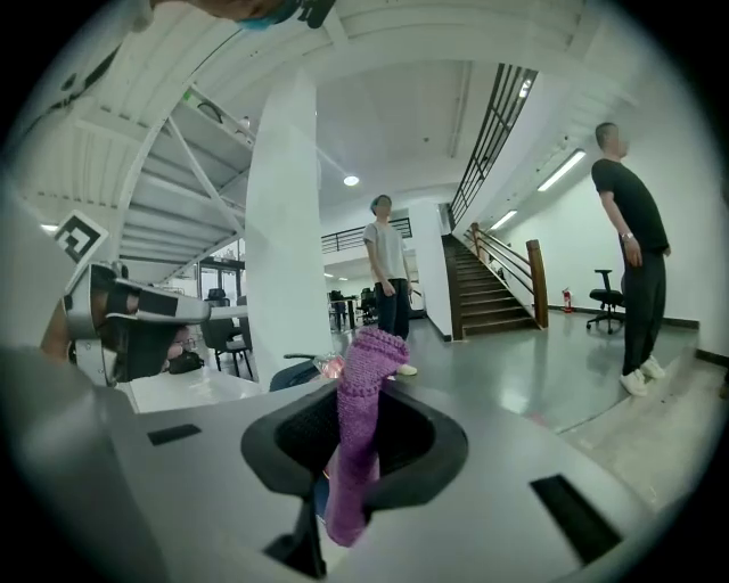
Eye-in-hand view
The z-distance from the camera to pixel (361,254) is 606.2 centimetres.
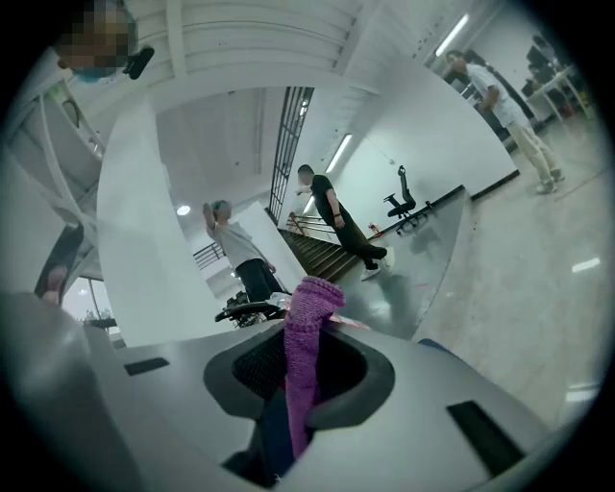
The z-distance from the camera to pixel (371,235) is 383.7 centimetres.
